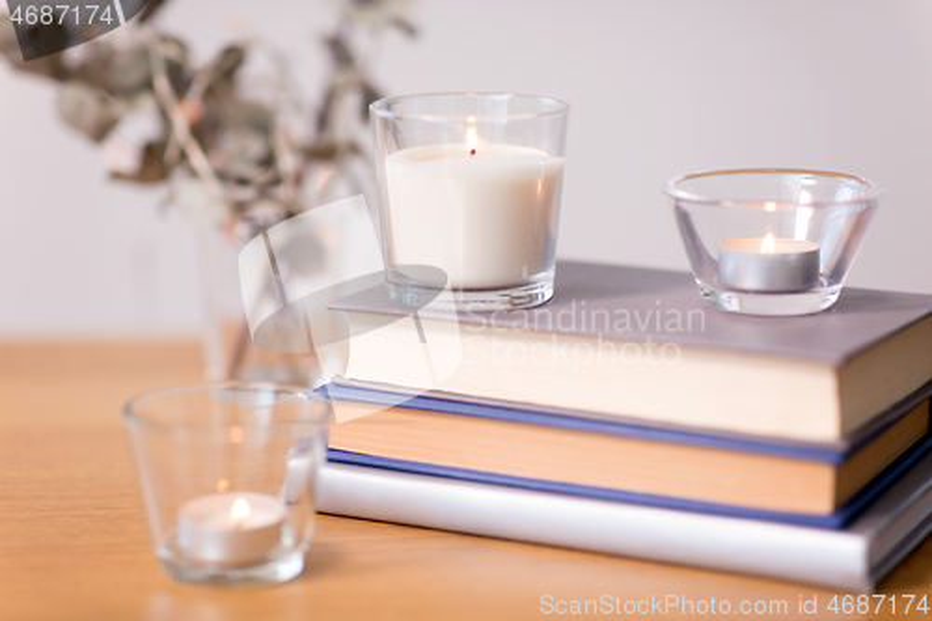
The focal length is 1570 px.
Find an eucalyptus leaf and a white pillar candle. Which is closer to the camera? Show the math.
Eucalyptus leaf: at (86, 110), depth ≈ 76.8 cm
White pillar candle: at (474, 211), depth ≈ 60.1 cm
Depths: 60.1 < 76.8
Closer to the camera: white pillar candle
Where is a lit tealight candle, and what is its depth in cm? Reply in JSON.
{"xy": [230, 526], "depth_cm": 54.4}
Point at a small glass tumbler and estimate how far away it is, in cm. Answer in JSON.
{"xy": [470, 196], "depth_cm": 60.0}
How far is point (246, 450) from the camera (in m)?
0.563
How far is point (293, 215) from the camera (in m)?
0.793
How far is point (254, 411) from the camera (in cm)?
59.9
